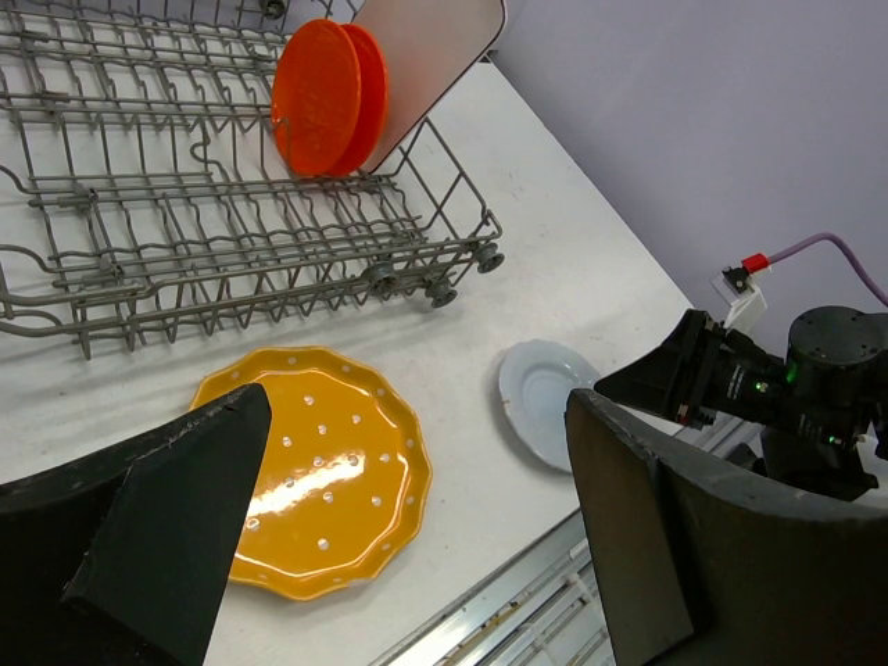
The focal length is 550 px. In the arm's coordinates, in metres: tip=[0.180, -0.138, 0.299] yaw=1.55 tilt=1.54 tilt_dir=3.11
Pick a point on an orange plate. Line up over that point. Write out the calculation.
Orange plate: pixel (343, 482)
Where the gripper would land: (238, 600)
Offset right in the image ≈ 0.058 m
Offset up in the image ≈ 0.089 m
Image right, in the arm's axes = (cos(yaw), sin(yaw)) = (cos(1.55), sin(1.55)) = (0.021, 1.000)
Image up, in the arm's axes = (-sin(yaw), cos(yaw)) = (-1.000, 0.021)
Move = offset right × image right + offset up × image up = 0.058 × (0.021, 1.000) + 0.089 × (-1.000, 0.021) = (-0.088, 0.060) m
Target = tip + move = (0.180, -0.138) + (-0.088, 0.060) = (0.092, -0.078) m
Length of the move = √((-0.088)² + 0.060²) = 0.107 m
Lined up to begin with (within 0.02 m)? 0.107 ≥ 0.02, so no
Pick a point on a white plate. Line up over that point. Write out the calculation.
White plate: pixel (541, 371)
Where the gripper would land: (238, 600)
Offset right in the image ≈ 0.258 m
Offset up in the image ≈ 0.247 m
Image right, in the arm's axes = (cos(yaw), sin(yaw)) = (cos(1.55), sin(1.55)) = (0.021, 1.000)
Image up, in the arm's axes = (-sin(yaw), cos(yaw)) = (-1.000, 0.021)
Move = offset right × image right + offset up × image up = 0.258 × (0.021, 1.000) + 0.247 × (-1.000, 0.021) = (-0.242, 0.263) m
Target = tip + move = (0.180, -0.138) + (-0.242, 0.263) = (-0.062, 0.125) m
Length of the move = √((-0.242)² + 0.263²) = 0.357 m
Lined up to begin with (within 0.02 m)? 0.357 ≥ 0.02, so no
